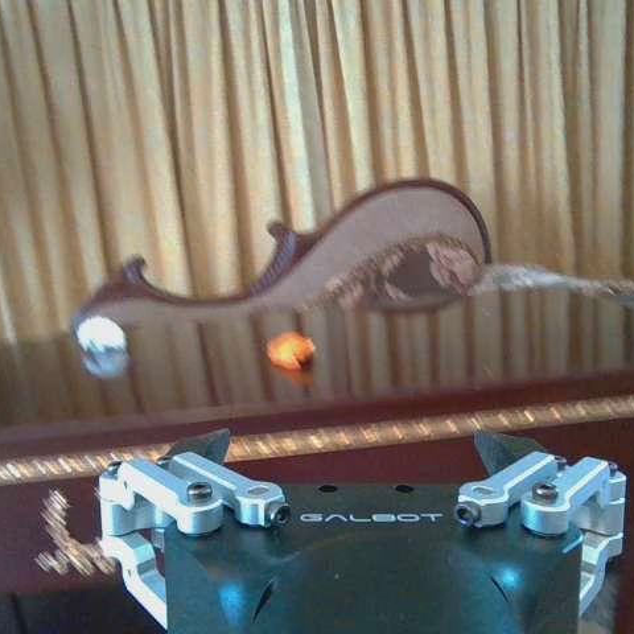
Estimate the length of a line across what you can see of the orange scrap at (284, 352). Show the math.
Actual size: about 5.2 cm
Opposite edges: (267, 352), (315, 352)
Size in pixels = 315 - 267 = 48 px
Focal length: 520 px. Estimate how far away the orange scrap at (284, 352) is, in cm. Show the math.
Depth = focal length * actual size / size in pixels = 520 * 5.2 / 48 = 56.3 cm
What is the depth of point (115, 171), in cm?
244.5
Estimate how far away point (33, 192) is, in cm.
243.9
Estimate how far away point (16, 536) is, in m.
0.442
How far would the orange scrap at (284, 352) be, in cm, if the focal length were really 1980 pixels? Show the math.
Depth = focal length * actual size / size in pixels = 1980 * 5.2 / 48 = 214.5 cm
